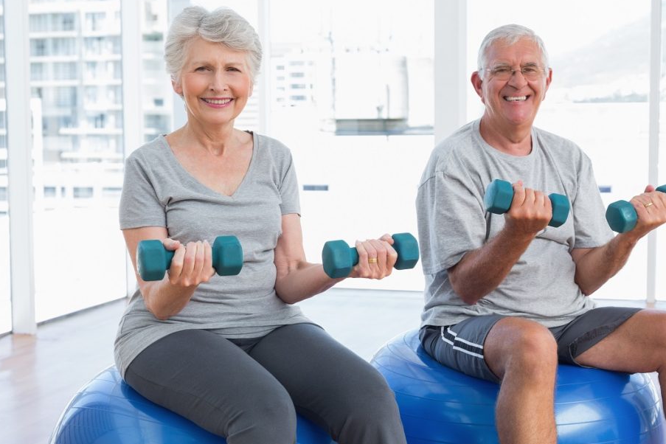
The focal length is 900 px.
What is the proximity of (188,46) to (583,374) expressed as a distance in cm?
101

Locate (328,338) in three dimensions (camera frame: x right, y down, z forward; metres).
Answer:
(-0.01, 0.22, 1.70)

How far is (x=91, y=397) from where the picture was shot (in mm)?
1632

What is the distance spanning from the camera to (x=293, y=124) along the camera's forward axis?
15.5ft

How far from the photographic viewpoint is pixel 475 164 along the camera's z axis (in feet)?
6.27

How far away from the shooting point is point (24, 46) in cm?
360

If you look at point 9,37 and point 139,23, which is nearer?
point 9,37

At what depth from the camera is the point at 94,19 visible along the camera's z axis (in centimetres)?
446

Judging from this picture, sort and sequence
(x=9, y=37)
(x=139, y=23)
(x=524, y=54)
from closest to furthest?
(x=524, y=54), (x=9, y=37), (x=139, y=23)

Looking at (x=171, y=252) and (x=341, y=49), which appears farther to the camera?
(x=341, y=49)

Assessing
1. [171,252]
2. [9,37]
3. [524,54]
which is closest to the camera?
[171,252]

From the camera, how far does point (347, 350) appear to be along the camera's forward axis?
1660 mm

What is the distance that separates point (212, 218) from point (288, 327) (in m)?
0.26

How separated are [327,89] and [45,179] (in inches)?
58.8

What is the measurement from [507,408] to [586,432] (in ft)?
0.65

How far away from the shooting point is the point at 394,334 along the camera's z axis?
145 inches

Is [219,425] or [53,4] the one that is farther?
[53,4]

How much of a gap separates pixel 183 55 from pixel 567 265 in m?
0.93

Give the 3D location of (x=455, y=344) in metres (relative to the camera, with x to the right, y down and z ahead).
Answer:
(0.25, 0.25, 1.83)

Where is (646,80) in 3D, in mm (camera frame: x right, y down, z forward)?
(1485, -669, 4234)

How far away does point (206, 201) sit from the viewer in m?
1.70

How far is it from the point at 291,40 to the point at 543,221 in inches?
130

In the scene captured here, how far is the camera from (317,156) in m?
4.71
